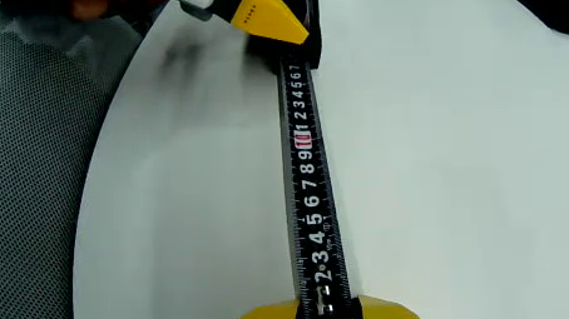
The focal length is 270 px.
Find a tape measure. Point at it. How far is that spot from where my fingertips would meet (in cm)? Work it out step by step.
Where the fingertips would meet: at (328, 295), depth ≈ 12.5 cm
Tape measure: at (317, 254), depth ≈ 12.2 cm
Forward = object depth - fingertip depth = 12.2 - 12.5 = -0.3 cm
Right of the fingertips ≈ -0.6 cm
Down from the fingertips ≈ -2.4 cm
Straight-line distance = sqrt(forward^2 + right^2 + down^2) = sqrt((-0.3)^2 + (-0.6)^2 + (-2.4)^2) = 2.5 cm
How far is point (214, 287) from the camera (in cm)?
13.0
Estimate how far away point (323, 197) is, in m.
0.14
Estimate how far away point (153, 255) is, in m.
0.14
